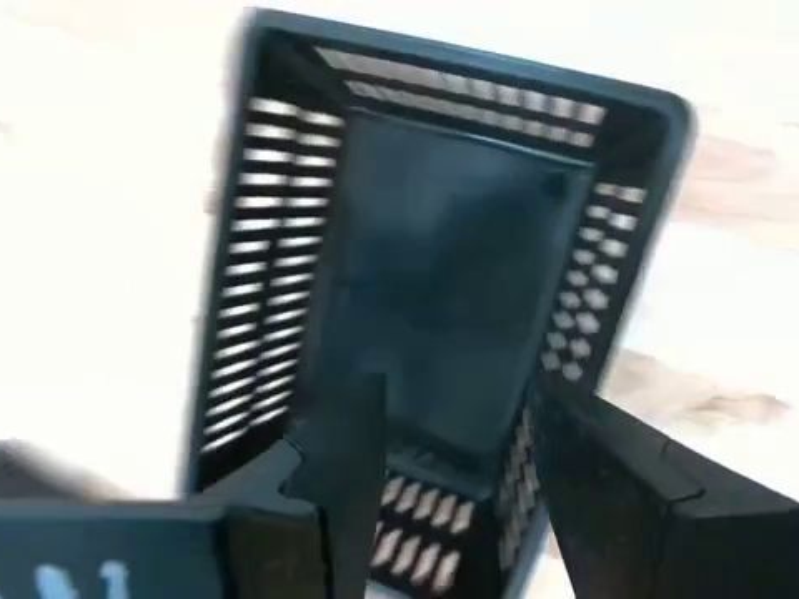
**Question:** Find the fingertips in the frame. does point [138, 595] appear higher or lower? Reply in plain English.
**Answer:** In the frame, point [138, 595] appears lower than the fingertips.

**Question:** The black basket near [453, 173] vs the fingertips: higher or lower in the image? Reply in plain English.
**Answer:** The black basket near [453, 173] is higher in the image.

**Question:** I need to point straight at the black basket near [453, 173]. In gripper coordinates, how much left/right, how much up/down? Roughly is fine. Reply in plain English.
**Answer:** Aligning the claw with the black basket near [453, 173] in the gripper's own frame takes 6 millimeters right and 31 millimeters up.

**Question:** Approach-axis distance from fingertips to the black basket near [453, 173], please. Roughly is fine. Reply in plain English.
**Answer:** Counting only the direction the gripper points, the black basket near [453, 173] is ahead of the jaw tips by 99 millimeters.

